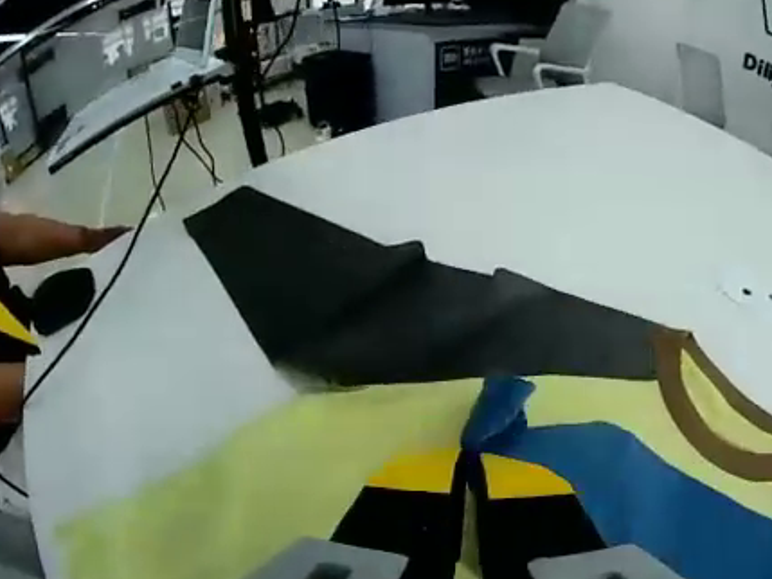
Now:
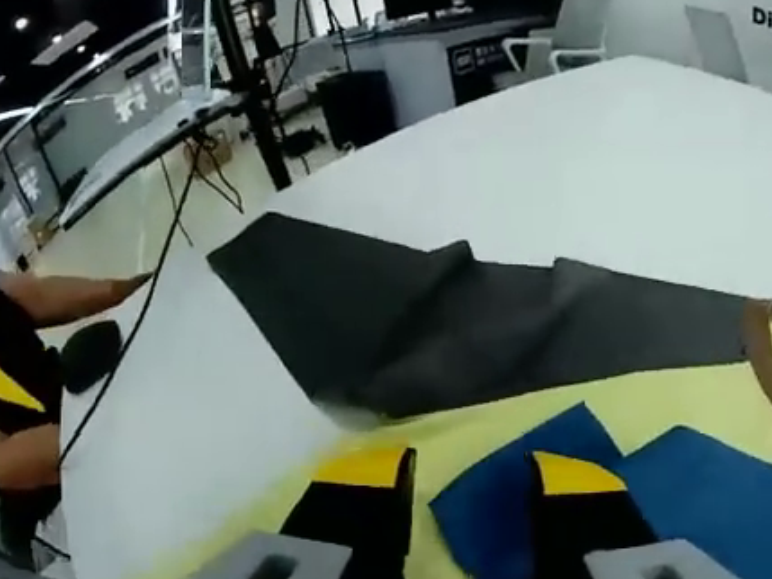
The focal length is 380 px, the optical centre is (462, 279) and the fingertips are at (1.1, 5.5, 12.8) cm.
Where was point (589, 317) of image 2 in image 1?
[521, 323]
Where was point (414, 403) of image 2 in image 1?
[361, 376]
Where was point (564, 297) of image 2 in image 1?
[501, 303]
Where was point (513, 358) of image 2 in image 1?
[450, 349]
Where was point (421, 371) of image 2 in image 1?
[369, 350]
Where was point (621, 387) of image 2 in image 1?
[540, 385]
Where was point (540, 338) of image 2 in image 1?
[475, 335]
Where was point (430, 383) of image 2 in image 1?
[376, 361]
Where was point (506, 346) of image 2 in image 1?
[445, 337]
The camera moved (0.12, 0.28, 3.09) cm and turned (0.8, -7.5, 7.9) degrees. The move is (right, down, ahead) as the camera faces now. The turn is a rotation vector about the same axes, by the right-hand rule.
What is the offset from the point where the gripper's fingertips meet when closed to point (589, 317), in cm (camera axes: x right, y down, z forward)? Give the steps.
Same point in image 1: (521, 323)
Lens distortion: too large to triangulate
Depth ≈ 19.2 cm
Right of the camera ≈ 6.7 cm
Down from the camera ≈ 2.0 cm
From the fingertips = (right, down, depth) − fingertips = (6.7, 2.0, 19.2) − (1.1, 5.5, 12.8) = (5.6, -3.5, 6.4) cm
Would the fingertips close on that exact spot? no
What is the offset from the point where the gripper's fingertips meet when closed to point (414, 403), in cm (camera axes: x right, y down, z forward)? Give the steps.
Same point in image 1: (361, 376)
Lens distortion: small
Corrected for the turn = (361, 376) rotated by (-0.8, 7.5, -7.9) degrees = (427, 389)
Shift in y = 389 − 403 = -14 px
Pixels from centre = 389 − 279 = 110 px
Depth = (focal length × move down − pixels from centre × move ahead) ÷ shift = (380 × 0.28 − 110 × 3.09) ÷ (-14) = (106.4 − 339.9) ÷ (-14) = -233.5 ÷ (-14) = 16.7 cm
Right of the camera ≈ -2.2 cm
Down from the camera ≈ 5.7 cm
From the fingertips = (right, down, depth) − fingertips = (-2.2, 5.7, 16.7) − (1.1, 5.5, 12.8) = (-3.3, 0.2, 3.9) cm
Would the fingertips close on that exact spot? no
